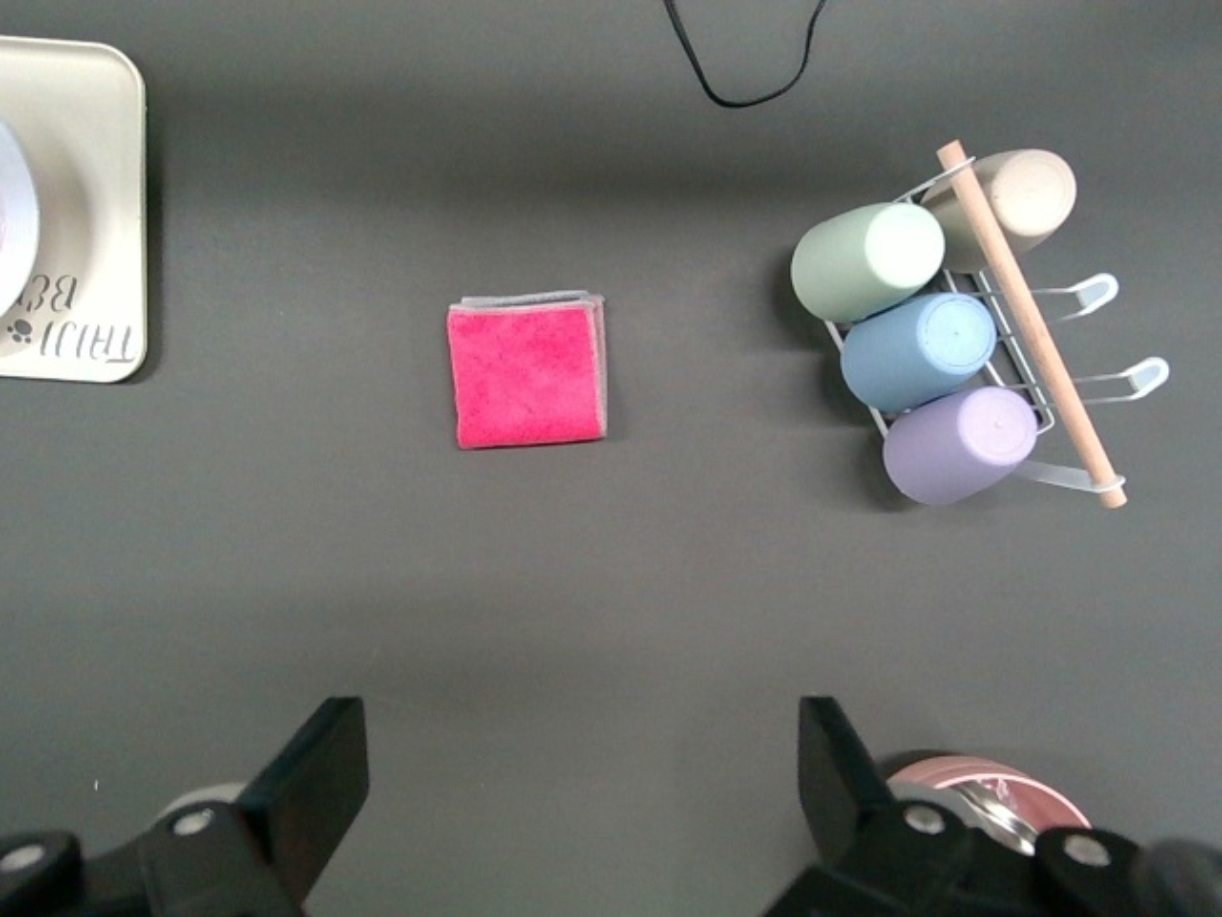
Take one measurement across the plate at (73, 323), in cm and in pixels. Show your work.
True size ~ 26.6 cm
Edge pixels: (73, 42), (73, 379)
Size in pixels = 379 - 42 = 337 px
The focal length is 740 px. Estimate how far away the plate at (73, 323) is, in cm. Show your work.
Distance from the camera = focal length * true size / size in pixels = 740 * 26.6 / 337 = 58.4 cm
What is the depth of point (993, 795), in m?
0.597
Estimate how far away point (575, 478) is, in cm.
62.3
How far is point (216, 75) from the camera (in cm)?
59.1
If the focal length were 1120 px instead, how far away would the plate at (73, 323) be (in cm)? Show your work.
Distance from the camera = focal length * true size / size in pixels = 1120 * 26.6 / 337 = 88.4 cm
